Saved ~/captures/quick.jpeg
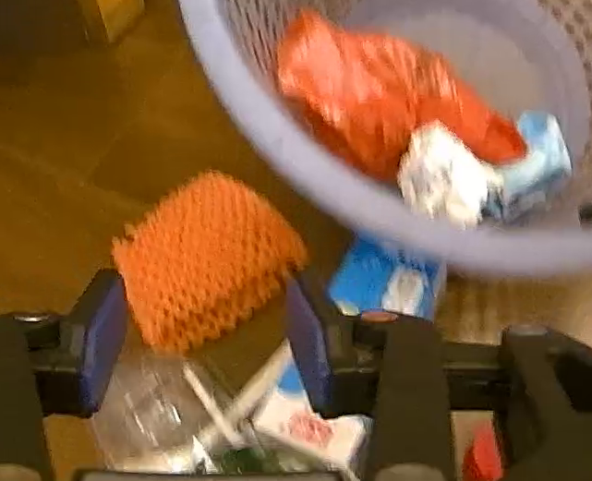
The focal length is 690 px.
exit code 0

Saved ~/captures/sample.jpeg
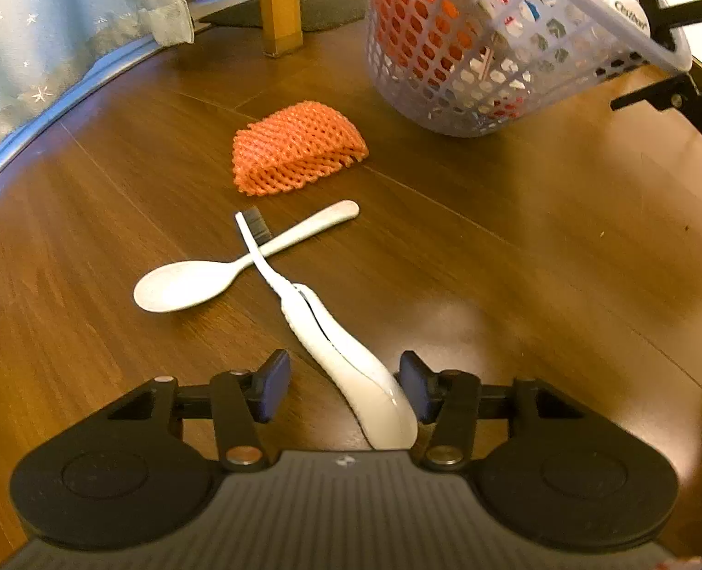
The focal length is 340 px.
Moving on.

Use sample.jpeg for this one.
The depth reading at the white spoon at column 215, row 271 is 19.9 cm.
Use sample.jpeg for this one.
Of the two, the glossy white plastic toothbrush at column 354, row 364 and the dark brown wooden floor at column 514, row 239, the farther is the dark brown wooden floor.
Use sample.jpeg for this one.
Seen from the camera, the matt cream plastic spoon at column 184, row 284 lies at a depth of 19.0 cm.
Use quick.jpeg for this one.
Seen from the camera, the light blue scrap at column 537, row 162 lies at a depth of 33.7 cm.
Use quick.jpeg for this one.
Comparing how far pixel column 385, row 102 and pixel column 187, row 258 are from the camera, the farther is pixel column 187, row 258.
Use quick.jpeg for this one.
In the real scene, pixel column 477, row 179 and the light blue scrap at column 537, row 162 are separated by 7.5 cm, point to point.
